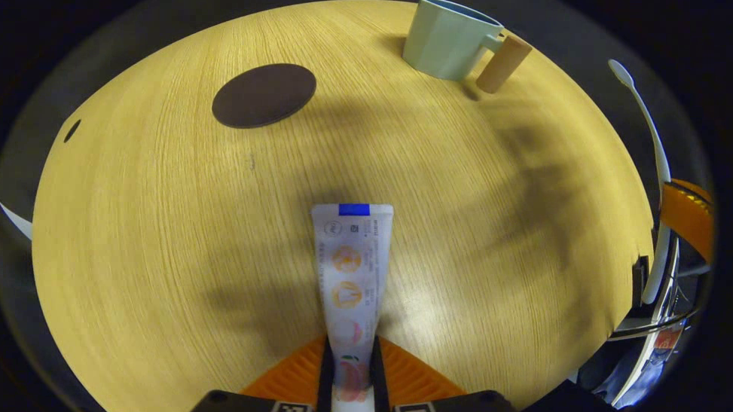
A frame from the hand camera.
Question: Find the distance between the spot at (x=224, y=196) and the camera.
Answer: Roughly 5.8 inches

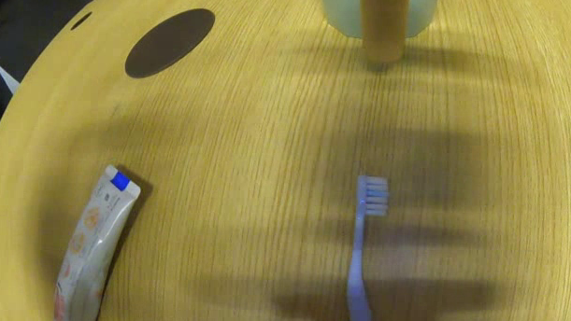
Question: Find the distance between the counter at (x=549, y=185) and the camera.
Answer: Roughly 4.4 inches

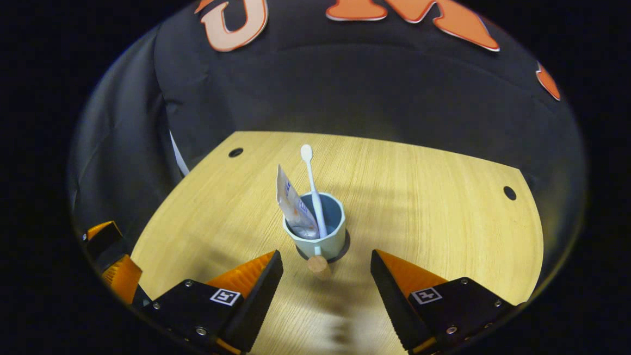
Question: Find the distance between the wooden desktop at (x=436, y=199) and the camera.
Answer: Roughly 11.8 inches

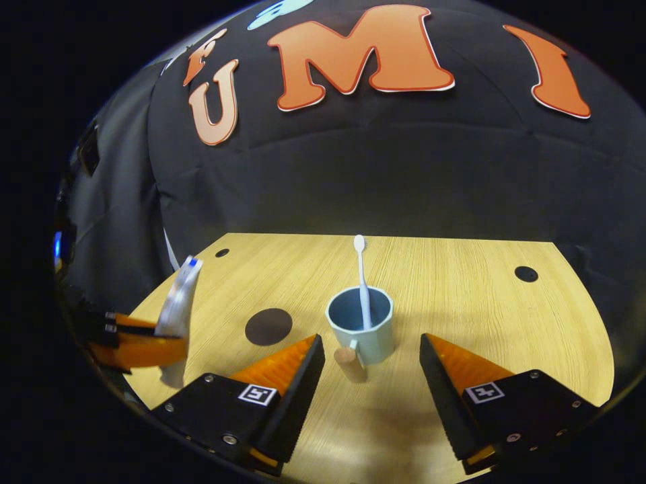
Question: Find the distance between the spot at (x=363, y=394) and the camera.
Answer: Roughly 7.2 inches

